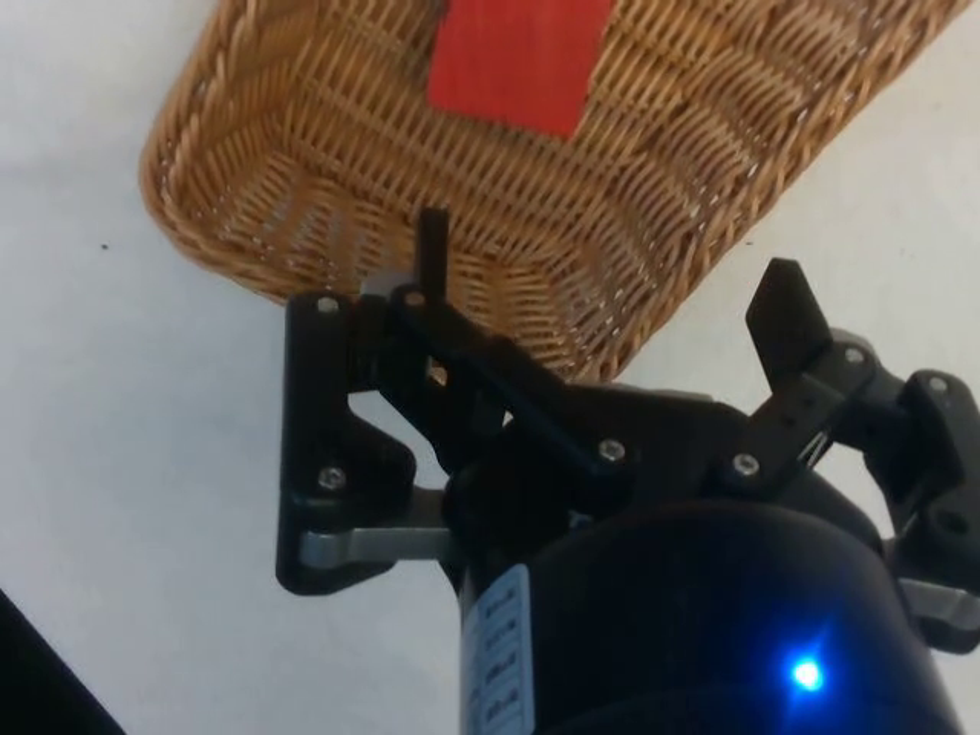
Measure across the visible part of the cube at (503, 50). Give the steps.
Actual size ≈ 4.9 cm
Opposite edges: (437, 35), (593, 71)
Apparent size = √((593 − 437)² + (71 − 35)²) = 160 px
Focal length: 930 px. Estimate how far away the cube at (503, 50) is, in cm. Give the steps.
Distance = focal length × actual size ÷ apparent size = 930 × 4.9 ÷ 160 = 28.5 cm
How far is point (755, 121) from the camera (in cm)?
32.3
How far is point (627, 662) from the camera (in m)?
0.101
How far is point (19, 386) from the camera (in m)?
0.455
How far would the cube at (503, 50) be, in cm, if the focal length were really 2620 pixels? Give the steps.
Distance = focal length × actual size ÷ apparent size = 2620 × 4.9 ÷ 160 = 80.2 cm
